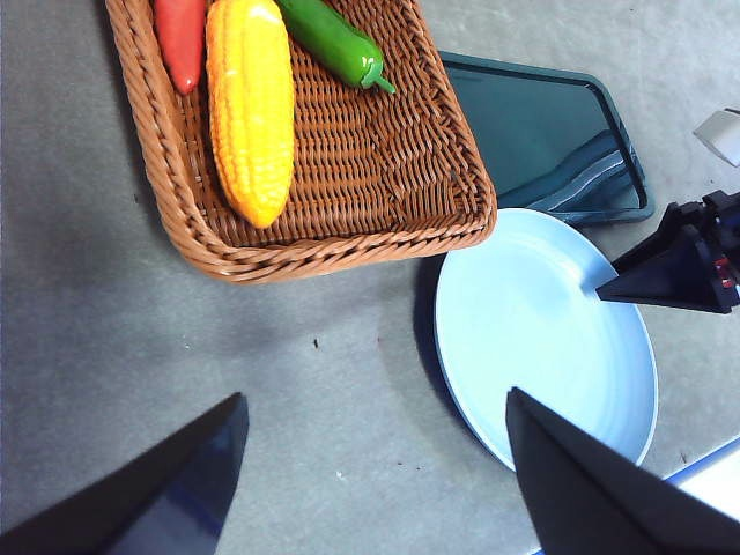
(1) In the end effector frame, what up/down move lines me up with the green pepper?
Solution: That's 9.6 cm up, gripper frame.
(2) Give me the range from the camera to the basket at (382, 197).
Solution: The camera is 35.3 cm from the basket.
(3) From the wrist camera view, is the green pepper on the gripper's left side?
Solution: yes
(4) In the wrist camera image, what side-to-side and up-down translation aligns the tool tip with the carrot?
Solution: Shift 11.0 cm left and 9.2 cm up.
